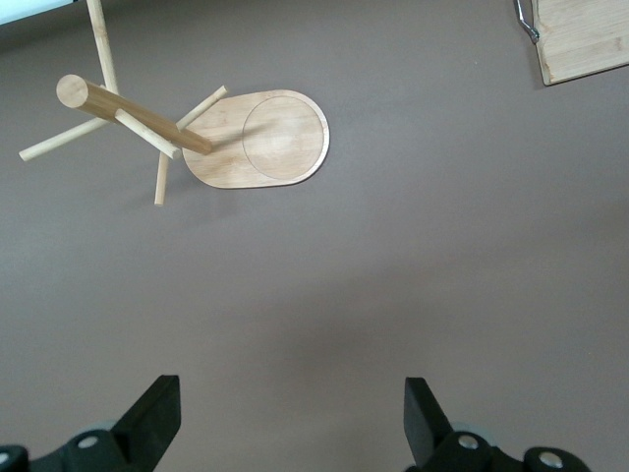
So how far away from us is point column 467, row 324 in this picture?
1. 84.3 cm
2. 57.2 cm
2
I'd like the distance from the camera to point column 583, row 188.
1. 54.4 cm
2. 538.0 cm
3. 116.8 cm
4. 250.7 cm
1
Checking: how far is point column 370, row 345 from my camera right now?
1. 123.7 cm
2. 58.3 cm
2
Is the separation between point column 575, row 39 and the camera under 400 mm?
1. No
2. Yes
1
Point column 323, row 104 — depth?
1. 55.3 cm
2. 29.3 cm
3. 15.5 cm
1
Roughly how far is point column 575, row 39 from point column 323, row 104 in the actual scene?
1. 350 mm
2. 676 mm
1
